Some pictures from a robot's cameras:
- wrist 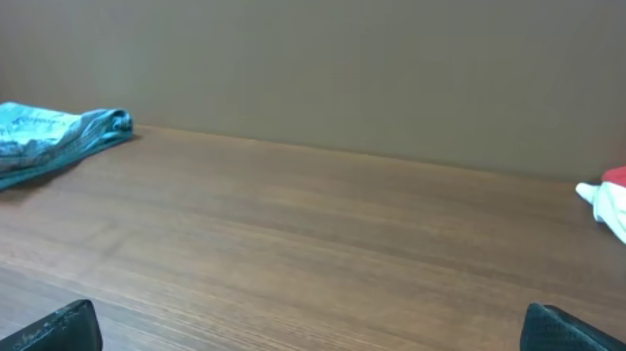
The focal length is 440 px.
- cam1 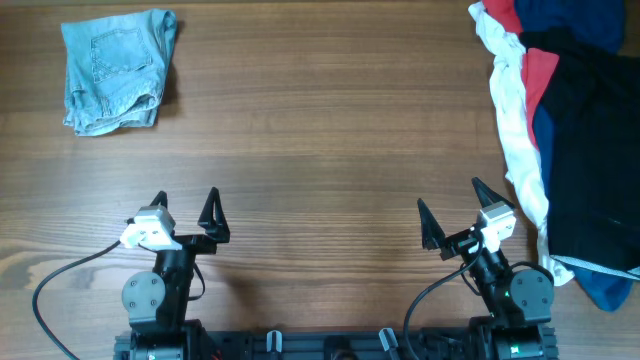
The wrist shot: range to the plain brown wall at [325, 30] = 59.8 centimetres.
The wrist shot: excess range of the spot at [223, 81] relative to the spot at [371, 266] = 27.8 centimetres.
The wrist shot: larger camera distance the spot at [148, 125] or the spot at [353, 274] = The spot at [148, 125].
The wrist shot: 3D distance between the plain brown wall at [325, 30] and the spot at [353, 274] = 34.6 centimetres.
